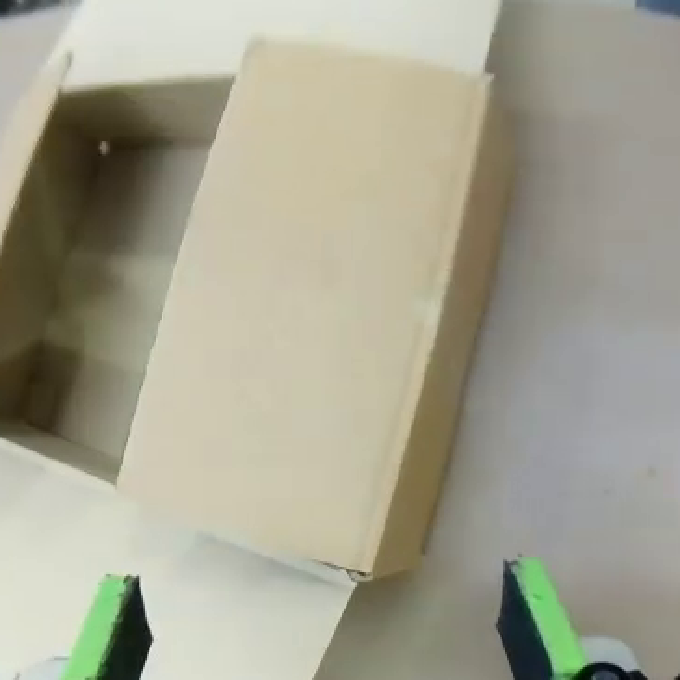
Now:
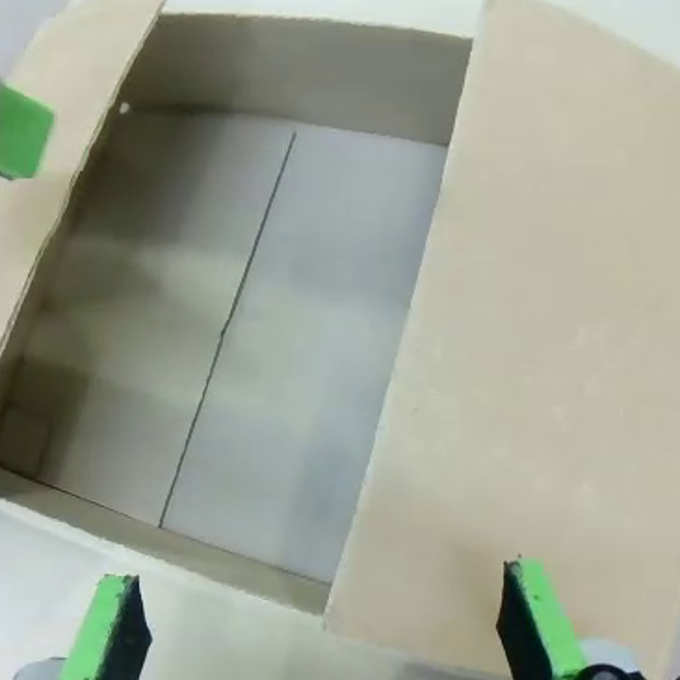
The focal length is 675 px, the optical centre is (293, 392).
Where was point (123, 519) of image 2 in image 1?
[94, 454]
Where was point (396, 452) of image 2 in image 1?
[153, 390]
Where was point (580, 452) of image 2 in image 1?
[283, 385]
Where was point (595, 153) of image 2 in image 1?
[312, 161]
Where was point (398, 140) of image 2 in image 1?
hidden
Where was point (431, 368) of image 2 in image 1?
[176, 335]
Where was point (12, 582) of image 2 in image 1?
out of view
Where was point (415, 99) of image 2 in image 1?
hidden
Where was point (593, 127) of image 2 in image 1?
[313, 140]
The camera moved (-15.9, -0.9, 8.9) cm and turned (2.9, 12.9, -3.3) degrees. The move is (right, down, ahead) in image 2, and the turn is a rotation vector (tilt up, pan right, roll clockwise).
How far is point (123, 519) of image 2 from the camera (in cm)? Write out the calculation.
In image 1: (94, 454)
Lens distortion: small
With the camera's turn undone = (94, 454) rotated by (-2.9, -12.9, 3.3) degrees = (-93, 479)
Disparity in x = -93 - 123 = -216 px
Pixels from centre = -93 - 293 = -386 px
Depth = (focal length * move right - pixels from centre * move ahead) / disparity = (675 * (-15.9) - (-386) * 8.9) / (-216) = (-10732.5 - (-3435.4)) / (-216) = -7297.1 / (-216) = 33.8 cm
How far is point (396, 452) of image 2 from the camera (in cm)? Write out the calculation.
In image 1: (153, 390)
Lens distortion: small
With the camera's turn undone = (153, 390) rotated by (-2.9, -12.9, 3.3) degrees = (-17, 412)
Disparity in x = -17 - 396 = -413 px
Pixels from centre = -17 - 293 = -310 px
Depth = (focal length * move right - pixels from centre * move ahead) / disparity = (675 * (-15.9) - (-310) * 8.9) / (-413) = (-10732.5 - (-2759)) / (-413) = -7973.5 / (-413) = 19.3 cm
